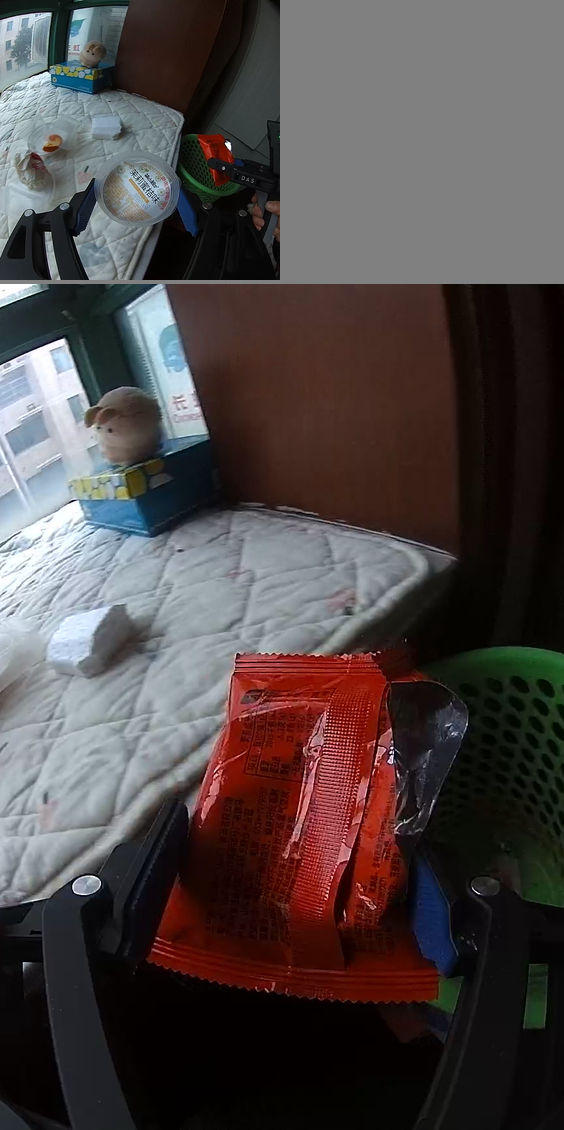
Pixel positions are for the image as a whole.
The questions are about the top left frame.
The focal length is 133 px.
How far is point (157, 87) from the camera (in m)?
0.424
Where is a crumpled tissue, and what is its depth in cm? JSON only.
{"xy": [29, 170], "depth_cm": 14.5}
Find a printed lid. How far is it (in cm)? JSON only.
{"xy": [138, 188], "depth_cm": 10.2}
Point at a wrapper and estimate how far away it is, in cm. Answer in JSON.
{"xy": [215, 151], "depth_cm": 22.7}
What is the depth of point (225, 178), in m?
0.202
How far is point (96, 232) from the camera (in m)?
0.155
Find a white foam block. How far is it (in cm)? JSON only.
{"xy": [106, 128], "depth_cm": 27.4}
